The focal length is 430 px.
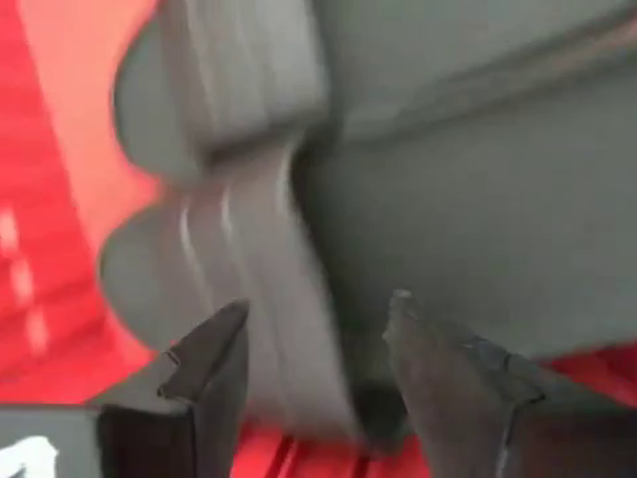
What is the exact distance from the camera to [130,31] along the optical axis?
0.254 m

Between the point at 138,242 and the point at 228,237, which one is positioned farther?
the point at 138,242

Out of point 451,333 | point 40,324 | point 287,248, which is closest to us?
point 451,333

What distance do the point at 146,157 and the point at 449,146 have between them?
0.167 meters

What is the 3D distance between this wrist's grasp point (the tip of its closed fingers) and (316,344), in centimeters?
2.1

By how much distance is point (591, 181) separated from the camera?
0.403 ft

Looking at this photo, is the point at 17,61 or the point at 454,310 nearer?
the point at 454,310

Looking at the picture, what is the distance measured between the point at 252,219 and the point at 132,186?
170 mm

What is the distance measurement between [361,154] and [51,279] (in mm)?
225

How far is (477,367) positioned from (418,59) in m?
0.167

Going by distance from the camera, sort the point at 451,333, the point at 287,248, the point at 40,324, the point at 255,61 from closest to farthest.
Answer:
the point at 451,333, the point at 287,248, the point at 255,61, the point at 40,324

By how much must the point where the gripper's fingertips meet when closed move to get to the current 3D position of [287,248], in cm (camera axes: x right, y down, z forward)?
(-0.9, -1.6, 1.4)

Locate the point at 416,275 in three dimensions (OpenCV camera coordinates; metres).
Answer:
(0.032, 0.012, 0.144)

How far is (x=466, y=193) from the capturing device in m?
0.134

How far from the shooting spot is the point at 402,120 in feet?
0.451

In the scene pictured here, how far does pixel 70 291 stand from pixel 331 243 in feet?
0.686

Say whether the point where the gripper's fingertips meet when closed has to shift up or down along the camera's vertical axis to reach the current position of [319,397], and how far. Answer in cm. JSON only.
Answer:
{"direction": "down", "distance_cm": 3.0}

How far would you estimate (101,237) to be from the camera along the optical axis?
0.276 metres

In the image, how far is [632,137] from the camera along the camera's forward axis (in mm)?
118

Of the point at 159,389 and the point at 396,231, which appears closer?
the point at 159,389

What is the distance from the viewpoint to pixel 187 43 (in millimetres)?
191

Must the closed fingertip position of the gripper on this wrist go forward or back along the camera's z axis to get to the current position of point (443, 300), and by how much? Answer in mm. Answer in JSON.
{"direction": "forward", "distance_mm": 34}

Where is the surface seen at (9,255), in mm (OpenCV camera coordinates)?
(-182, 10, 234)

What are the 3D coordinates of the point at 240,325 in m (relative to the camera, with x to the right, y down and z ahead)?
(-0.016, 0.017, 0.085)

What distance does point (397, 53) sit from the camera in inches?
7.93

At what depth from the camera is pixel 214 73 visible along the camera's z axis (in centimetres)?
18.8

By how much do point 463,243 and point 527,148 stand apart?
3.3 centimetres
